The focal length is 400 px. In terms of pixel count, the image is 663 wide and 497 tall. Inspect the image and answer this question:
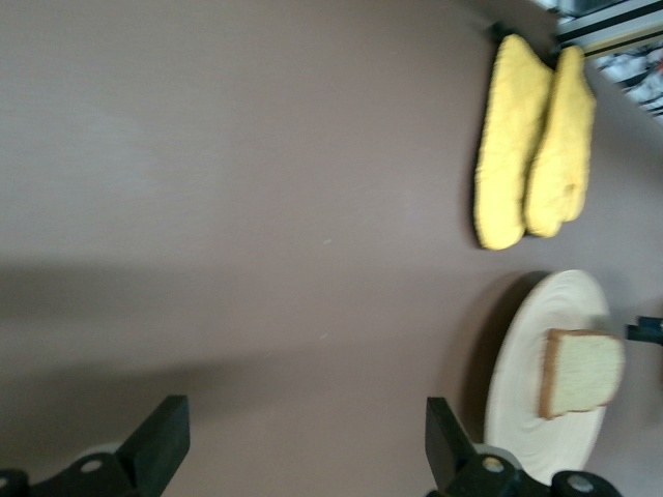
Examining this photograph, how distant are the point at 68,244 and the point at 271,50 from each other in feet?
0.586

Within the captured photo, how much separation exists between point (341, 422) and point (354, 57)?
300 millimetres

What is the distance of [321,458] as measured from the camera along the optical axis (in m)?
0.330

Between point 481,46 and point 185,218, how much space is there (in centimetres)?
34.7

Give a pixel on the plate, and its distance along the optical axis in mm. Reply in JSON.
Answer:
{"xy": [527, 415], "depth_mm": 502}

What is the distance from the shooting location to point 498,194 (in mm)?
415

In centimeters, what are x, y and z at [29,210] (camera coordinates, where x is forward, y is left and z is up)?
(20.4, 15.6, 2.2)

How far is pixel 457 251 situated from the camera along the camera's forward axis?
41.1 cm

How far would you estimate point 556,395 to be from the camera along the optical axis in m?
0.496

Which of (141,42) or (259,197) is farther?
(259,197)

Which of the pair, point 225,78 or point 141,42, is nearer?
point 141,42

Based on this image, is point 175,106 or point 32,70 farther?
point 175,106

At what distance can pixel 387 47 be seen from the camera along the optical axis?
33.5 centimetres

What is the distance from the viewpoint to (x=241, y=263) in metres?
0.274

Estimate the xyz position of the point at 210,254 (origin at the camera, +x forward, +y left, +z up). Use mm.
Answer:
(261, 81, -1)

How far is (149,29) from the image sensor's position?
0.751 feet

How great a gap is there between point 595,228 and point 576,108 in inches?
8.79

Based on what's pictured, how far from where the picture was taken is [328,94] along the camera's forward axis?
0.305m
